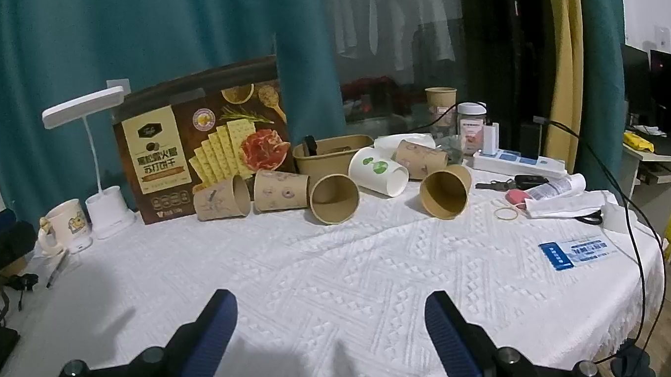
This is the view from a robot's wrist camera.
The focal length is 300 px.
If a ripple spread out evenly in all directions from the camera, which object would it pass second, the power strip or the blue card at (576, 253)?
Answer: the power strip
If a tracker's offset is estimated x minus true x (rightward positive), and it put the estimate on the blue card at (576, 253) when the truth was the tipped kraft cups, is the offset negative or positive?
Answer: positive
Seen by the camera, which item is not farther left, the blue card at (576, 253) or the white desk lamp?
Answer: the blue card
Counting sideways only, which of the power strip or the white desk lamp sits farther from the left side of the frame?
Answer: the power strip
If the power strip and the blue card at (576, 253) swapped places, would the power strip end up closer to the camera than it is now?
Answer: yes
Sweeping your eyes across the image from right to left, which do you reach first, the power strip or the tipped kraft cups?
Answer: the power strip
